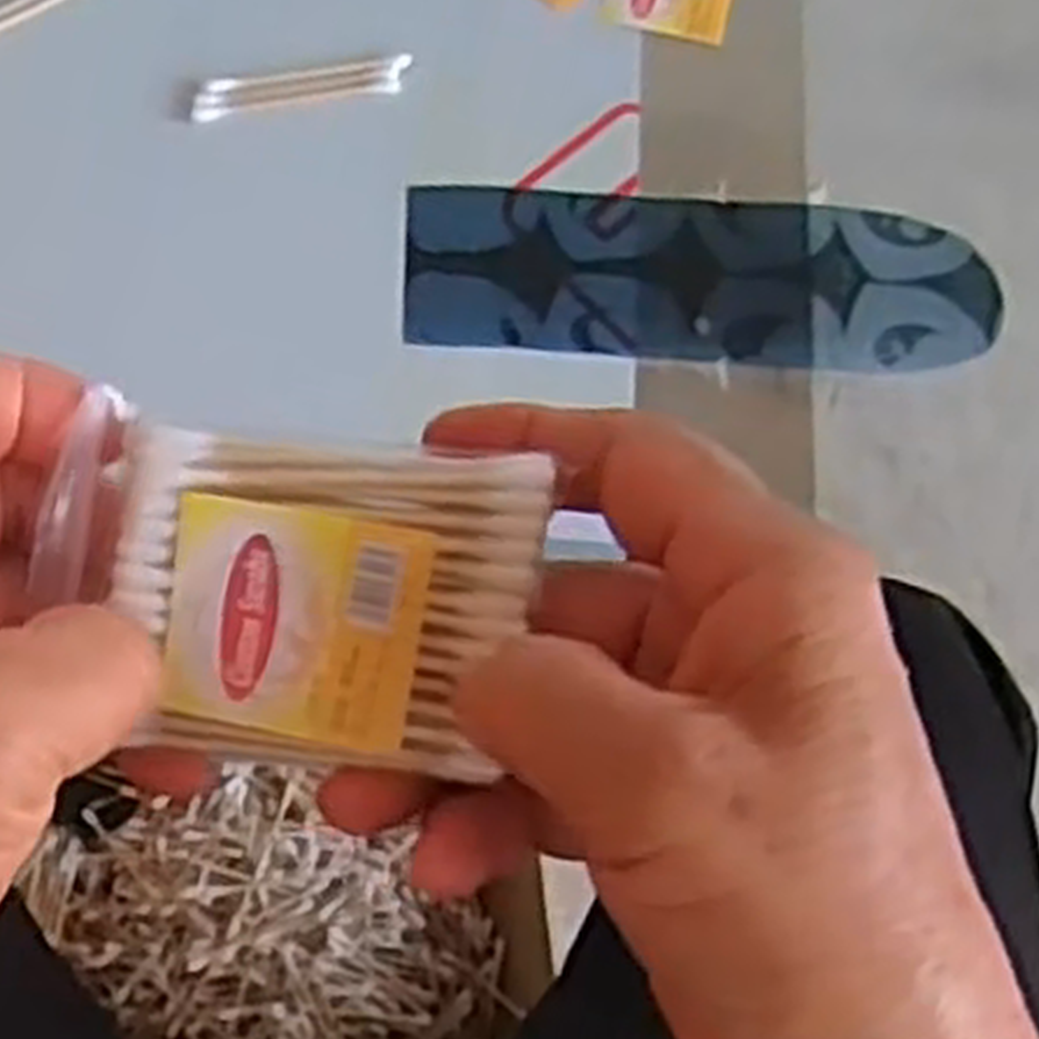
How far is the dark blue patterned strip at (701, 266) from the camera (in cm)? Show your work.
Edges: (405, 266), (1001, 298)
Real size ≈ 19.7 cm
Size in the image = √((1001 − 405)² + (298 − 266)²) = 597 px
Focal length ≈ 1590 px
Distance = focal length × real size / size in the image = 1590 × 19.7 / 597 = 52.5 cm
